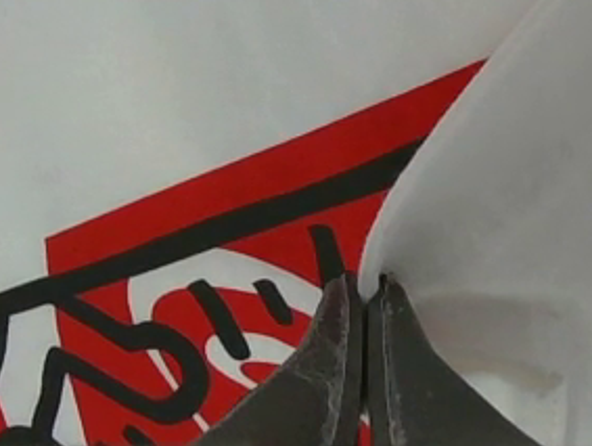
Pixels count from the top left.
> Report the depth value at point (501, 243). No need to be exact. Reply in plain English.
I'd estimate 16cm.
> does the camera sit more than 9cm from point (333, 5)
yep
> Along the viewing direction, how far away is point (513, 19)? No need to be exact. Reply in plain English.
Depth: 15cm.
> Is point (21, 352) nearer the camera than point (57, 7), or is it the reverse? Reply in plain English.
Point (57, 7) is in front.
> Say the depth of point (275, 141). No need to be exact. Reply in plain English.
18cm from the camera.
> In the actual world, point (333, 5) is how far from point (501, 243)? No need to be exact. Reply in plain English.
About 6cm.
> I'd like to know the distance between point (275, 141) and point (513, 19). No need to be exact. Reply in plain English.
6cm
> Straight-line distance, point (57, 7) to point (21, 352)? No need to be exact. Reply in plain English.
Just about 10cm.
